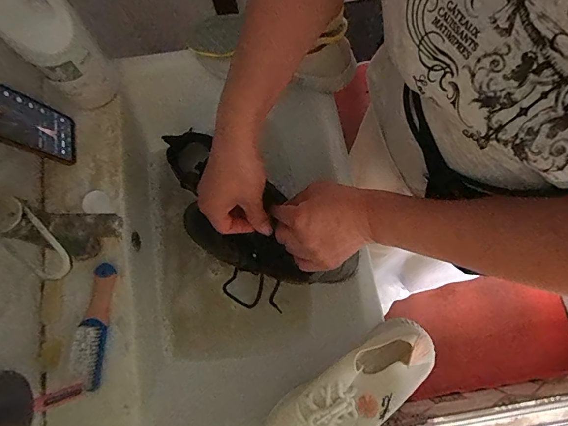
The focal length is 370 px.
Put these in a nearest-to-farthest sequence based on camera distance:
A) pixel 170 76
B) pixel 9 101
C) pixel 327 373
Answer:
pixel 327 373 < pixel 9 101 < pixel 170 76

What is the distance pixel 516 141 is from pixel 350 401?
1.114 ft

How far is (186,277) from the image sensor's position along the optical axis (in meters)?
0.631

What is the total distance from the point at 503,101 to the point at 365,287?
1.117ft

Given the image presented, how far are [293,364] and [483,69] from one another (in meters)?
0.492

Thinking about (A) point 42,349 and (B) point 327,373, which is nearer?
(B) point 327,373

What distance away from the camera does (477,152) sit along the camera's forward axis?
0.316m

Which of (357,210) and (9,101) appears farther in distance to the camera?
(9,101)

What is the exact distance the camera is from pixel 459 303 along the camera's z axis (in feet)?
4.196

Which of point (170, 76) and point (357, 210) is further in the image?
point (170, 76)

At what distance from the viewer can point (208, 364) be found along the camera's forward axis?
23.23 inches

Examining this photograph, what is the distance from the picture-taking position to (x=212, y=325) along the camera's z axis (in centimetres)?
61.4

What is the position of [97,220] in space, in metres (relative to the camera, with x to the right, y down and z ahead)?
(-0.221, 0.009, 0.446)

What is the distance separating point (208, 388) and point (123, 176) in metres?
0.347

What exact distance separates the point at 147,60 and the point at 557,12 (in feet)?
1.943

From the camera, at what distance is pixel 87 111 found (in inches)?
23.64

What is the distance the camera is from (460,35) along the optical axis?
0.800 feet

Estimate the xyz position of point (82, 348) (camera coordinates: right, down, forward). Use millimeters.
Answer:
(-257, 173, 481)

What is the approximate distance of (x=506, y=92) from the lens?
0.234 m

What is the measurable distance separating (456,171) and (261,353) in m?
0.411

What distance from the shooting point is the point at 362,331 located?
23.10 inches

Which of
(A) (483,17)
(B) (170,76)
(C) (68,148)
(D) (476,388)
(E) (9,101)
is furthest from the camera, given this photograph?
(D) (476,388)

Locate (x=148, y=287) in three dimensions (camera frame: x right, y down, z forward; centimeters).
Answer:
(-22.3, 12.3, 61.7)
